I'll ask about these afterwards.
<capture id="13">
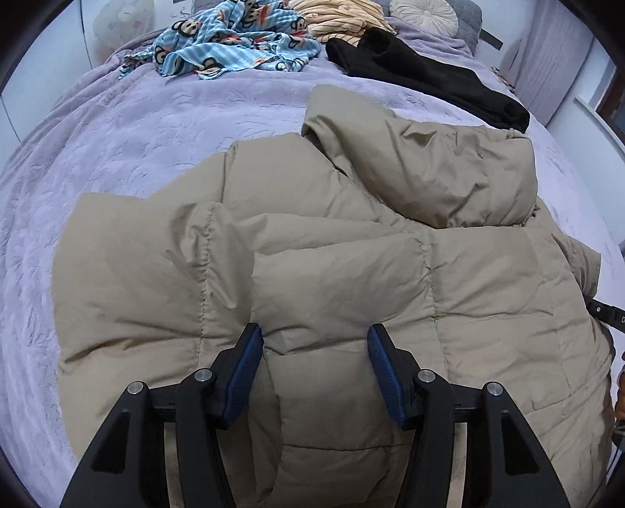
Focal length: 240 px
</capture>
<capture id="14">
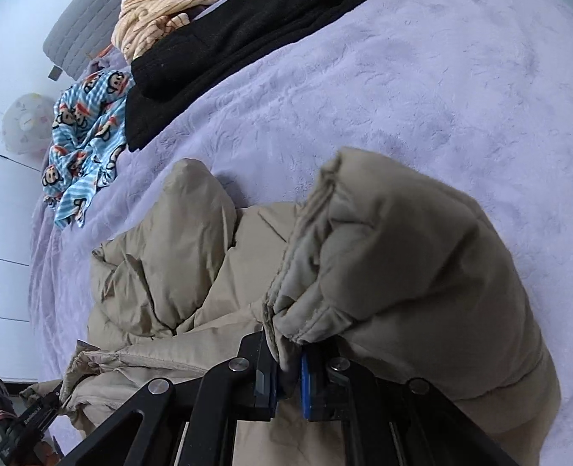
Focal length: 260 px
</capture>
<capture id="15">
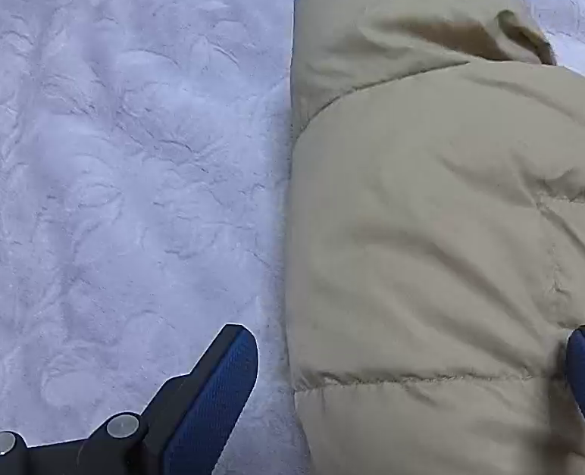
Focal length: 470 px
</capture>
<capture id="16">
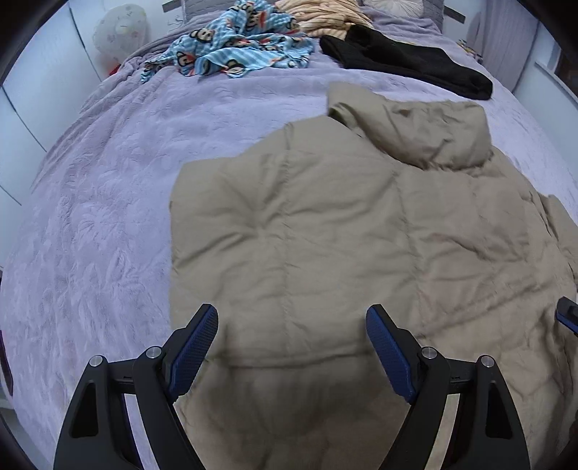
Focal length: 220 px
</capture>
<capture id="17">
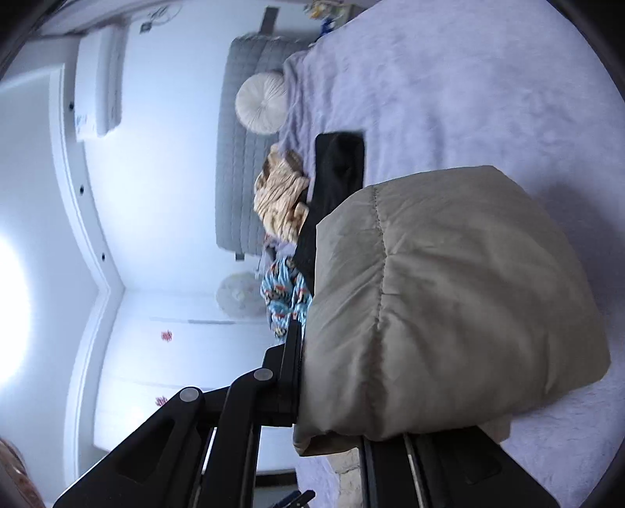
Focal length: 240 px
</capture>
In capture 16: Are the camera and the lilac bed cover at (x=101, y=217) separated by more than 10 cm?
Yep

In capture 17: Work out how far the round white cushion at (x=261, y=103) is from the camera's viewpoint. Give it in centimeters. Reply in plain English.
The round white cushion at (x=261, y=103) is at a depth of 106.2 cm.

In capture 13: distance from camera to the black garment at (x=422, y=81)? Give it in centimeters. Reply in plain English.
The distance between the lens and the black garment at (x=422, y=81) is 30.4 cm.

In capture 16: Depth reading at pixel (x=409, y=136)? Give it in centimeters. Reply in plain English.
The range from the camera to pixel (x=409, y=136) is 18.8 cm.

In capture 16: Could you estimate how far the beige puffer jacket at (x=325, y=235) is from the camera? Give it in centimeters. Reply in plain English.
From where the picture was taken, the beige puffer jacket at (x=325, y=235) is about 15.8 cm away.

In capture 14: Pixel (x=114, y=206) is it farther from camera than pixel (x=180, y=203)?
Yep

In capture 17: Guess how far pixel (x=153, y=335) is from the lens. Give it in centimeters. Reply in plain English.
Pixel (x=153, y=335) has a depth from the camera of 208.9 cm.

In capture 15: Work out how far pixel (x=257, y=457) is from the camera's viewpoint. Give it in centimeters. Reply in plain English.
Relative to the camera, pixel (x=257, y=457) sits at a depth of 19.5 cm.

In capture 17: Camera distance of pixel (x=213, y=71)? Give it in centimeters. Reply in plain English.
Pixel (x=213, y=71) has a depth from the camera of 108.6 cm.

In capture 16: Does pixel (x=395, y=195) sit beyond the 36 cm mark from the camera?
Nope

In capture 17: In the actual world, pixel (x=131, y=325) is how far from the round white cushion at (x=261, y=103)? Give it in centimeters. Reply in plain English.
The Euclidean distance from pixel (x=131, y=325) to the round white cushion at (x=261, y=103) measures 250.1 cm.

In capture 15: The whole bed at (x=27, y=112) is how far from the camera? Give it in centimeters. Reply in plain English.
The whole bed at (x=27, y=112) lies at roughly 25.2 cm from the camera.

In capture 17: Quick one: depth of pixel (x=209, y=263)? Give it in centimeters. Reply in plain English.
The depth at pixel (x=209, y=263) is 227.6 cm.

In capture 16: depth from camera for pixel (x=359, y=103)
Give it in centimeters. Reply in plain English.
The depth at pixel (x=359, y=103) is 19.7 cm.

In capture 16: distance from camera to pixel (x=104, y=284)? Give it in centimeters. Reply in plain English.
The camera is separated from pixel (x=104, y=284) by 17.4 cm.

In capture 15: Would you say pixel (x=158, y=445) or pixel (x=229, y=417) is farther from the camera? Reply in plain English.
Of the pair pixel (x=158, y=445) and pixel (x=229, y=417), the one farther out is pixel (x=229, y=417).

